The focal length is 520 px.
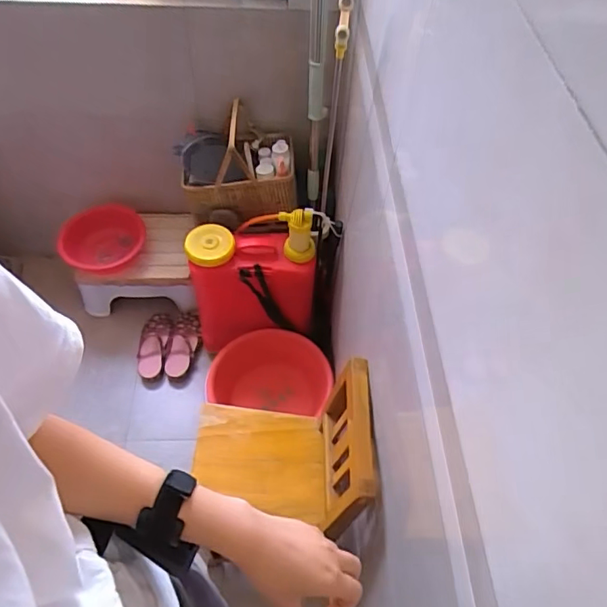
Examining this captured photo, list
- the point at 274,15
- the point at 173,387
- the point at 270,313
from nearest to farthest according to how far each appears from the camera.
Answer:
the point at 274,15 → the point at 270,313 → the point at 173,387

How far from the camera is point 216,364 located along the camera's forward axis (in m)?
1.568

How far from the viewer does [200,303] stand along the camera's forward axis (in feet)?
5.365

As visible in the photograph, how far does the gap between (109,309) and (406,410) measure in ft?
3.453

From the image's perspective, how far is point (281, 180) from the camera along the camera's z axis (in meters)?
1.360

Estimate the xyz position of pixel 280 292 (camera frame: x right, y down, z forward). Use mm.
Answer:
(-65, -30, 1430)

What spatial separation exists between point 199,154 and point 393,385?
774 millimetres

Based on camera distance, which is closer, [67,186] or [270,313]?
[270,313]

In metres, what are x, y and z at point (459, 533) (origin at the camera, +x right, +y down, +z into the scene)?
(0.331, 0.487, 1.096)

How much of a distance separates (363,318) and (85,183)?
100.6cm

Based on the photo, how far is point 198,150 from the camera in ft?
4.427

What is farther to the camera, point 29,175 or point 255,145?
point 29,175

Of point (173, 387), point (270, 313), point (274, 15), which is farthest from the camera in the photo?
point (173, 387)

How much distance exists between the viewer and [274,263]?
4.377 feet

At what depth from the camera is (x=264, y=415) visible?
1.213m

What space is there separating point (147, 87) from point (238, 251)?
51.7 cm

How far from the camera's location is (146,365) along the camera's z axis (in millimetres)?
1585

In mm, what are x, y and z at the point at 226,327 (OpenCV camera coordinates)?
(-248, 77, 1662)

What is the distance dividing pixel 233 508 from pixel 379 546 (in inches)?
25.99

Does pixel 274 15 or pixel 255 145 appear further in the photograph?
pixel 255 145

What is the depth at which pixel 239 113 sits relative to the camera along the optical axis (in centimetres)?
140.1

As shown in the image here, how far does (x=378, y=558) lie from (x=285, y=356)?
695mm

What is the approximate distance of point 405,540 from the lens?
1.141 metres
